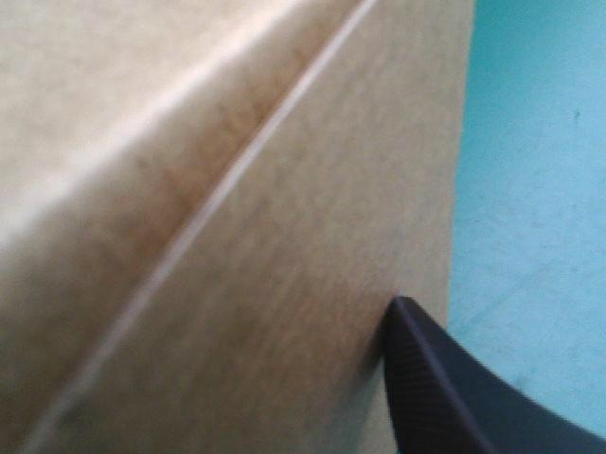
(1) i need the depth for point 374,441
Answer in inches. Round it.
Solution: Around 6in.
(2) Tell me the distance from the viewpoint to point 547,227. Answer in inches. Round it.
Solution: I'd estimate 9in.
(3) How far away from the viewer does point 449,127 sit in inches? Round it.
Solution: The camera is 5in from point 449,127.
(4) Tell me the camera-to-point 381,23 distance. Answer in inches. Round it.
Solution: Roughly 3in from the viewpoint.
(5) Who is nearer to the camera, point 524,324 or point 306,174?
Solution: Point 306,174.
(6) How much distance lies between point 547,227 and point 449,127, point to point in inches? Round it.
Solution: That's roughly 5in.
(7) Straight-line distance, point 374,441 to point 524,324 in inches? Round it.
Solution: I get 4in.
